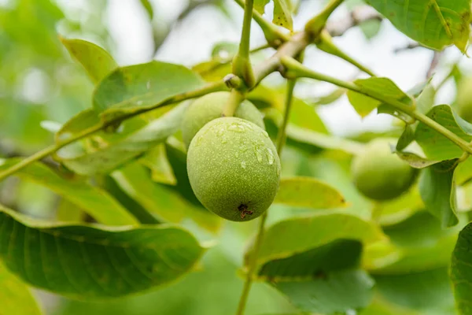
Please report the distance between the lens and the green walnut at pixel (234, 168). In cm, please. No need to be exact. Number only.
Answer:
36
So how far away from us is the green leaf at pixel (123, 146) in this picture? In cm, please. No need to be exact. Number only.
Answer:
44
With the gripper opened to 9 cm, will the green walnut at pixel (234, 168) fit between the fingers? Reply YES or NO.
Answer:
YES
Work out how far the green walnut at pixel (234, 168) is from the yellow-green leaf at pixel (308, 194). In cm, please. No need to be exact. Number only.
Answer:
13
